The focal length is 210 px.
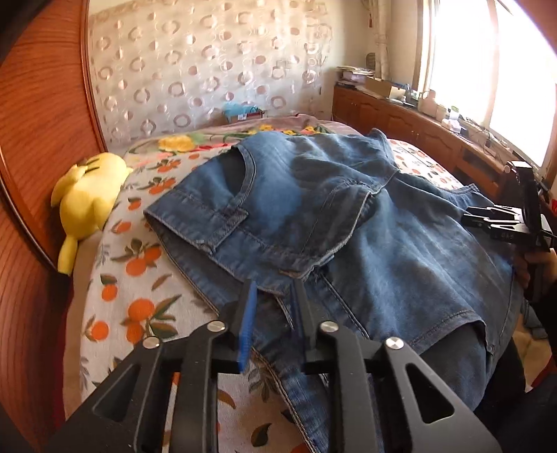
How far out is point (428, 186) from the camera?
0.779 feet

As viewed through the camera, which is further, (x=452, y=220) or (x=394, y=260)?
(x=452, y=220)

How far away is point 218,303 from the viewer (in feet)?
0.512

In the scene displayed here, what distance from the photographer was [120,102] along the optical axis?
4.009ft

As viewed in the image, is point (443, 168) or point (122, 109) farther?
point (122, 109)

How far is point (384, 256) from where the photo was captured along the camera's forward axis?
0.561ft

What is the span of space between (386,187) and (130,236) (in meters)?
0.313

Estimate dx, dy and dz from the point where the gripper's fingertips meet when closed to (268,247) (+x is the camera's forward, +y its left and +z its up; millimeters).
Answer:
(57, 4, 22)

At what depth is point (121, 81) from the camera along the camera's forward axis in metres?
1.096

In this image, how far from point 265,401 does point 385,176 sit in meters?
0.281

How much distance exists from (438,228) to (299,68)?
78.23 inches

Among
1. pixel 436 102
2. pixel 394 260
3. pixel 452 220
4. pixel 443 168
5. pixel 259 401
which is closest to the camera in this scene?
pixel 259 401

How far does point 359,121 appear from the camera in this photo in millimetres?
1646

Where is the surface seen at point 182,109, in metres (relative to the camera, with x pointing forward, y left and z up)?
(1.504, 0.772, 1.057)

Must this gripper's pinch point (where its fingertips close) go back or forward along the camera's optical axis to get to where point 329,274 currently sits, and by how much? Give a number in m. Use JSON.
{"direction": "forward", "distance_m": 0.031}

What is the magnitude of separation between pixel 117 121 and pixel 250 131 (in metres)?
1.330

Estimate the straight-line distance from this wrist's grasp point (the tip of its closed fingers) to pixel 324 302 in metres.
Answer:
0.043

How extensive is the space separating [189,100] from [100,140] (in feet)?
3.320

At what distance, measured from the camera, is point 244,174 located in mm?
250

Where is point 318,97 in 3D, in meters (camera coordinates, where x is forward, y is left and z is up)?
(1.764, -0.442, 1.332)

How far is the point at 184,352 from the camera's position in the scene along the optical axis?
0.067m

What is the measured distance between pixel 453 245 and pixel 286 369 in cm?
22.9

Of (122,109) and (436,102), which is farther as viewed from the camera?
(122,109)

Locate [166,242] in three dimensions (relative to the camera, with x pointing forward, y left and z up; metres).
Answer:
(0.198, 0.107, -0.009)

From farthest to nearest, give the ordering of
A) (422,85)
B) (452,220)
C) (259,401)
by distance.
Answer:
(422,85)
(452,220)
(259,401)

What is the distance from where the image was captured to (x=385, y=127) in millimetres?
1390

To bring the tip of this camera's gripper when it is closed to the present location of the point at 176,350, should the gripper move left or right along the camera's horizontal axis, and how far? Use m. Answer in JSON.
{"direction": "left", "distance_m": 0.037}
